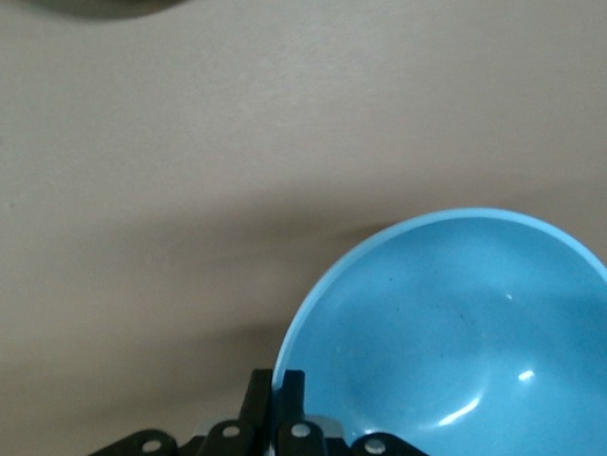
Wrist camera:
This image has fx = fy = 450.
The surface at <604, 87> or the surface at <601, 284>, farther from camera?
the surface at <604, 87>
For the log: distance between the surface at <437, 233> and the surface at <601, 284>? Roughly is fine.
5 centimetres
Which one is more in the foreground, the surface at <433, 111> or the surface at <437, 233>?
the surface at <437, 233>
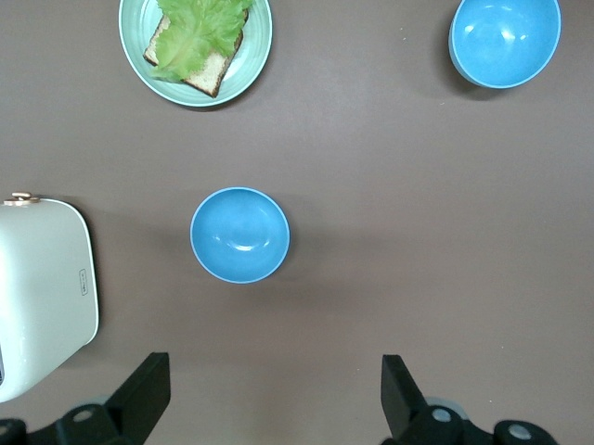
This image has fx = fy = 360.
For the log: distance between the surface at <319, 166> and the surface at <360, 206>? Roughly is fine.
8 centimetres
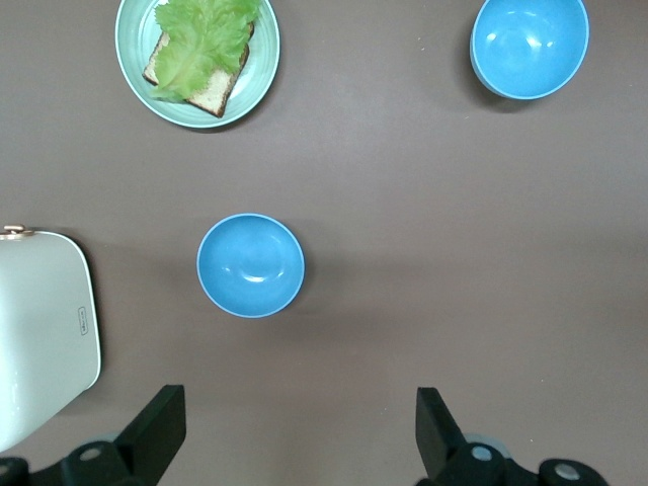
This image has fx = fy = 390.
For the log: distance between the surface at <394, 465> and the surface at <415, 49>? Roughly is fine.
60 centimetres
